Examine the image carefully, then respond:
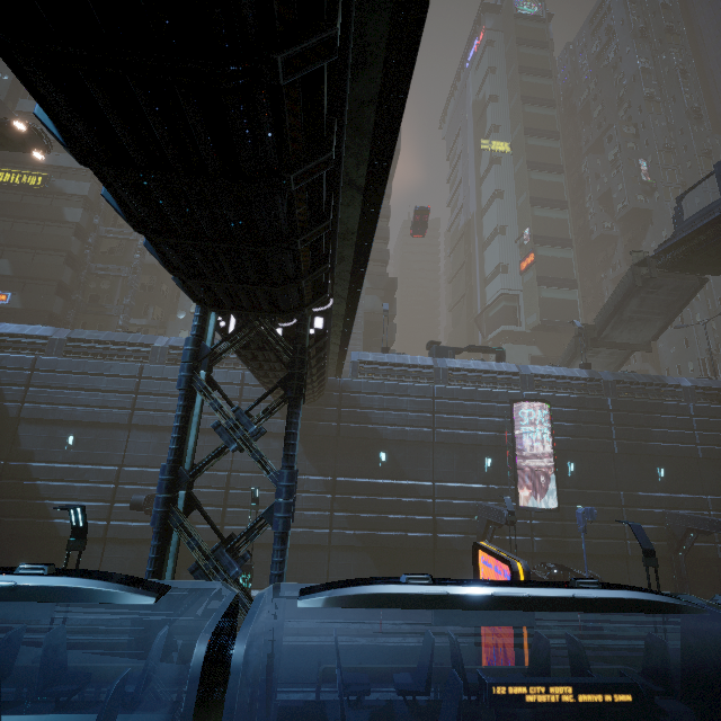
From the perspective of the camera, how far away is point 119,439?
20.7 meters

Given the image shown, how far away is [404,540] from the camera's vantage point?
20.7m

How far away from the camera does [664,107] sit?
180 ft

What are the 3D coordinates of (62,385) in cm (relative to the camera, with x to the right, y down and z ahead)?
(-1732, 147, 2095)

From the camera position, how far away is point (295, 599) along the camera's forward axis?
722 inches

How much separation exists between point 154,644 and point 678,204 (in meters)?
32.2

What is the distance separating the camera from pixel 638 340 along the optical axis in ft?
96.3

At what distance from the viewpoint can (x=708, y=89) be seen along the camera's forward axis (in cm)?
6988

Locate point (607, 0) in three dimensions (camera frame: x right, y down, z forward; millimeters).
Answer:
(42164, -61373, 61469)

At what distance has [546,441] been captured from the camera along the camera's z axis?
23062 millimetres

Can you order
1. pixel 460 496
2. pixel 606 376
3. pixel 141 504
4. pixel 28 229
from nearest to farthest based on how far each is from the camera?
pixel 141 504, pixel 460 496, pixel 606 376, pixel 28 229

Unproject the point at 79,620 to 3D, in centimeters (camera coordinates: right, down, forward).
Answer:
(-1170, 1081, 1501)

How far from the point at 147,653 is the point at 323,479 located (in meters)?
14.0

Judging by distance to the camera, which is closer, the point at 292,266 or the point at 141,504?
the point at 292,266

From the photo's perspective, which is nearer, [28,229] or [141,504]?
[141,504]

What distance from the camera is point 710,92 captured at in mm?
69688

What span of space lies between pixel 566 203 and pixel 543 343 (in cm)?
2005

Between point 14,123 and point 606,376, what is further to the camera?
point 606,376

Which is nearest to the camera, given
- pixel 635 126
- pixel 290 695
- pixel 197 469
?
pixel 197 469

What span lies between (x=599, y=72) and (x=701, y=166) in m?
24.1

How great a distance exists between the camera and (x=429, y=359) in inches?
969

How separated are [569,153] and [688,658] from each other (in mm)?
84109

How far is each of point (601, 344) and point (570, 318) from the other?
58.2 ft
